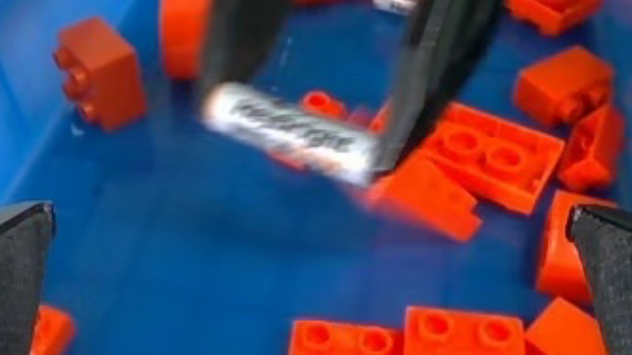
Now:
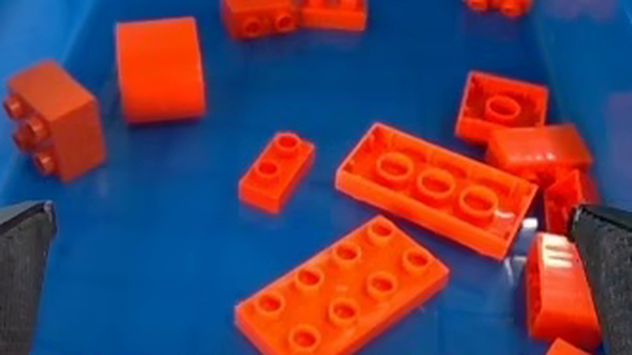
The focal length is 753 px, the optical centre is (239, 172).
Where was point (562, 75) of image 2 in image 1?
[608, 41]
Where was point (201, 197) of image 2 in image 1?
[231, 149]
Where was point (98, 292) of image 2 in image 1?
[124, 230]
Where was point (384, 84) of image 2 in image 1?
hidden
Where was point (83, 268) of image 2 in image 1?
[113, 208]
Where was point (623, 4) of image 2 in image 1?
out of view
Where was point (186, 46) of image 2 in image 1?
hidden
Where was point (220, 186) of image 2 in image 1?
hidden
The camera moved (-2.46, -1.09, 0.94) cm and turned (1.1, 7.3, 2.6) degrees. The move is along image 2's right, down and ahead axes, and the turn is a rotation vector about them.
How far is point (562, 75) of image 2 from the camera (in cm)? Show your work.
In image 1: (608, 41)
Lens distortion: small
With the camera's turn undone = (608, 41) rotated by (-1.1, -7.3, -2.6) degrees = (489, 49)
Shift in x = 489 − 562 = -73 px
Pixels from centre = 489 − 239 = 250 px
Depth = (focal length × move right − pixels from centre × move ahead) / shift = (753 × (-2.46) − 250 × 0.94) / (-73) = (-1852.38 − 235) / (-73) = -2087.38 / (-73) = 28.6 cm
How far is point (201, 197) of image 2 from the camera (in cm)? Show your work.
In image 1: (231, 149)
Lens distortion: small
With the camera's turn undone = (231, 149) rotated by (-1.1, -7.3, -2.6) degrees = (134, 166)
Shift in x = 134 − 201 = -67 px
Pixels from centre = 134 − 239 = -105 px
Depth = (focal length × move right − pixels from centre × move ahead) / shift = (753 × (-2.46) − (-105) × 0.94) / (-67) = (-1852.38 − (-98.7)) / (-67) = -1753.68 / (-67) = 26.2 cm
